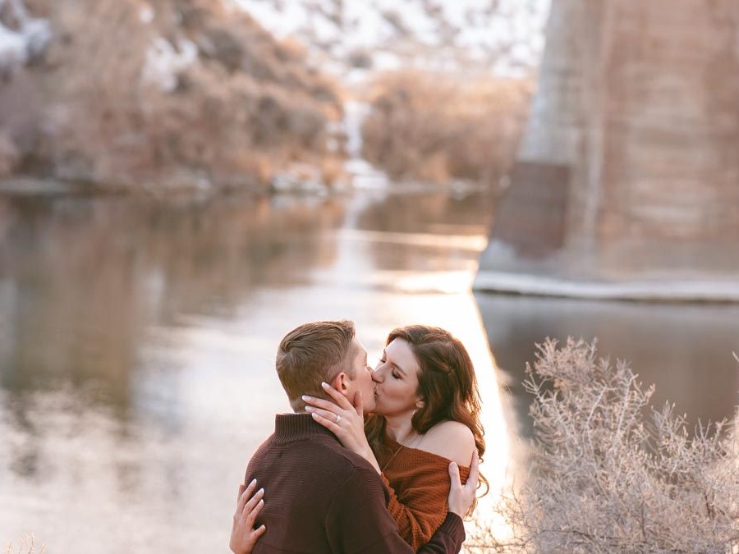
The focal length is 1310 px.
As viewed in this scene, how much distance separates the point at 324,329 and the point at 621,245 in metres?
17.0

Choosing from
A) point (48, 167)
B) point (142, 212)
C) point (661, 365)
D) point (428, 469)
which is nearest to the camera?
point (428, 469)

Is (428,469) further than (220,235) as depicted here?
No

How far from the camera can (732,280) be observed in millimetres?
20745

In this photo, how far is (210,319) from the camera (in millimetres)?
18543

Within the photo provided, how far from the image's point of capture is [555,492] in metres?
6.49

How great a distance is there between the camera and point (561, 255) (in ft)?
68.0

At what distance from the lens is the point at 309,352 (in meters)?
4.07

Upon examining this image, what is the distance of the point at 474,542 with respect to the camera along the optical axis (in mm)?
7208

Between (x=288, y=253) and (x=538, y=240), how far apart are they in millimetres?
8761

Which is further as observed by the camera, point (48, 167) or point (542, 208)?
point (48, 167)

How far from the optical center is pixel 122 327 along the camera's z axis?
699 inches

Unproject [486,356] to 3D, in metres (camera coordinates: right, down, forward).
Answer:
(1.39, 0.95, 15.58)

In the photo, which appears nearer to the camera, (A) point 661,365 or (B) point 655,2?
(A) point 661,365

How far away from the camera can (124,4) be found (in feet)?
194

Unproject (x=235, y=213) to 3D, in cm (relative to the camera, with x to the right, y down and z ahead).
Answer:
(-425, -200, 4134)

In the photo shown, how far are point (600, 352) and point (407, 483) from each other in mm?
11751

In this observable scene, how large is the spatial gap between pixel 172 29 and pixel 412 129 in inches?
559

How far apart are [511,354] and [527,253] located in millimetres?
5399

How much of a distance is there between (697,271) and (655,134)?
2.32 metres

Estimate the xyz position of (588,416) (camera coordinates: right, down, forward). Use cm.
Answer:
(121, 77, 723)

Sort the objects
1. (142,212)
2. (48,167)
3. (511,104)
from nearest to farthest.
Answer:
(142,212) → (48,167) → (511,104)

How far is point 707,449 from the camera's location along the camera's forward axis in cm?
644
